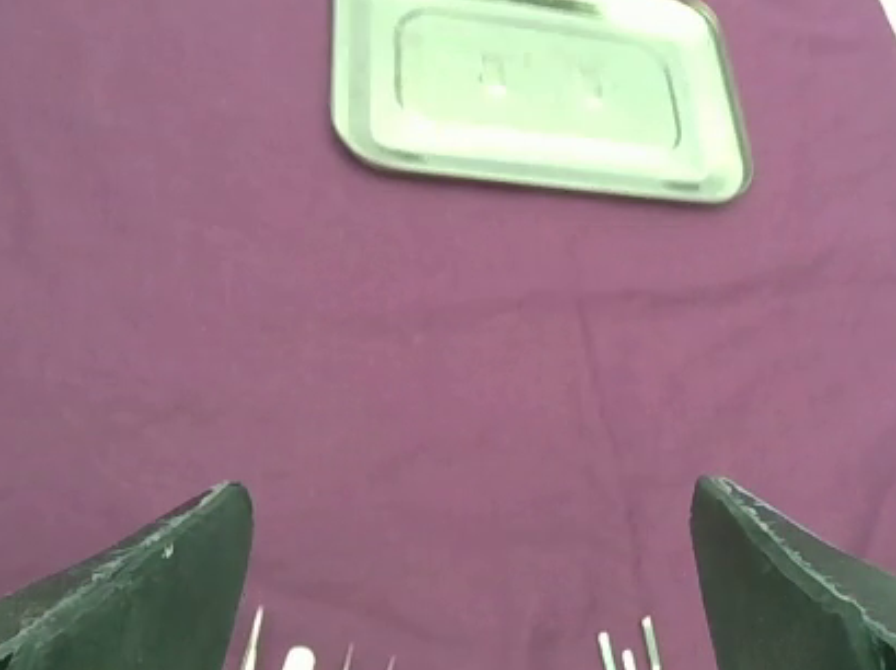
> Still short of the cloth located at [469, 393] after the jaws advance 8 centimeters straight ahead? Yes or no?
yes
> The cloth on the left side of the tool? Yes or no?
yes
